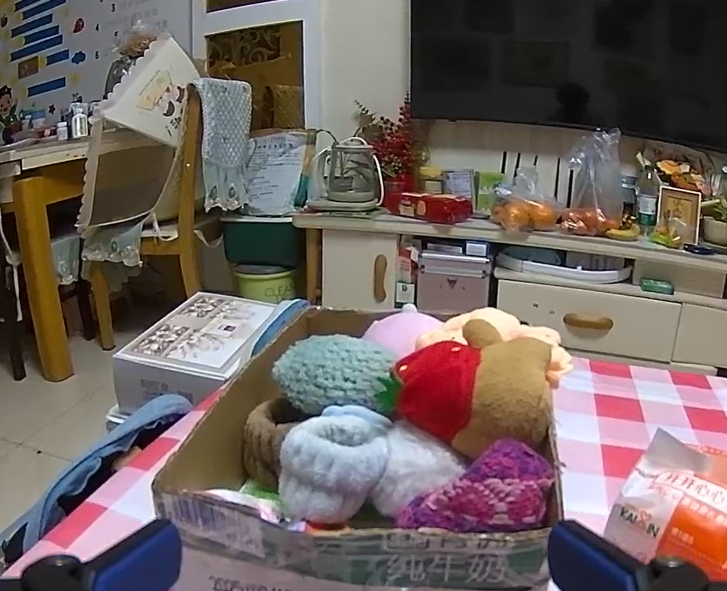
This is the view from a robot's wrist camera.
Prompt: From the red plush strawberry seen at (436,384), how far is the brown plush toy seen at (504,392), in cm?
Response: 3.8 cm.

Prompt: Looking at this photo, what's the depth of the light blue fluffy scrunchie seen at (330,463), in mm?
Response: 280 mm.

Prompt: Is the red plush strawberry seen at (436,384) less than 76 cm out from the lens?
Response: Yes.

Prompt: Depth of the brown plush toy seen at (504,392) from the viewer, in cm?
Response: 29.4 cm.

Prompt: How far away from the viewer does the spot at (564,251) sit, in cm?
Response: 153.4 cm.

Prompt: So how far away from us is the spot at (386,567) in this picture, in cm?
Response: 22.6 cm.

